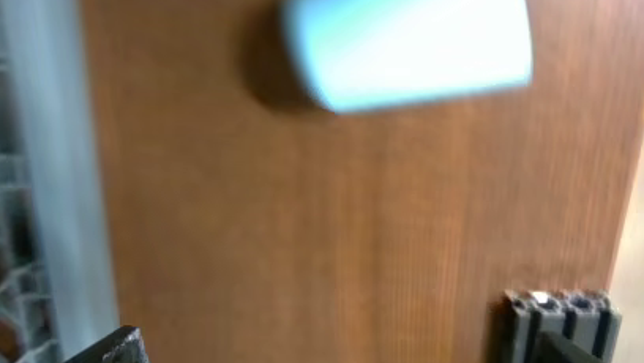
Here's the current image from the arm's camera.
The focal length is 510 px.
I want to know how far pixel <600, 57> is from the camera. Give it in inches. A rough figure will do. Return JSON.
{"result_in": 10}
Tell me whether pixel <433, 74> is closer to the camera than pixel <281, 41>. Return JSON.
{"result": true}
How far is pixel <494, 223> from where the picture was taken? Give it in inches. A rough figure will do. Return JSON.
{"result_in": 11}
which one is more distant pixel <201, 340> or pixel <570, 362>
Return JSON.
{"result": "pixel <201, 340>"}
So how far away from us is pixel <603, 289> in this picture? Give it in inches. A rough figure will do. Return JSON.
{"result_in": 12}
